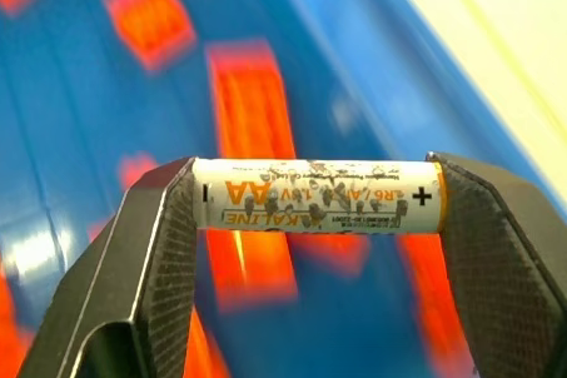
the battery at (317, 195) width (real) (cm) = 1.4
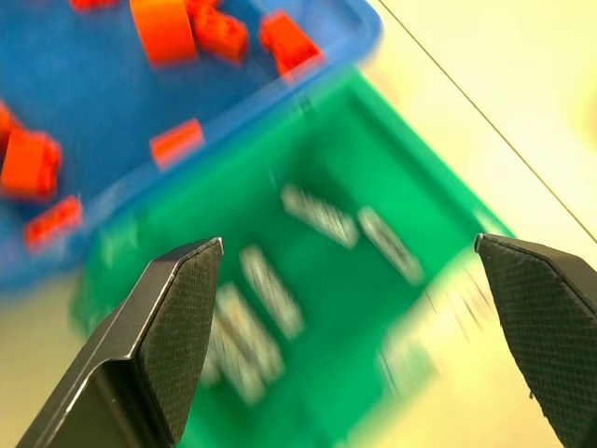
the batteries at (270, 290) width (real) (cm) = 1.5
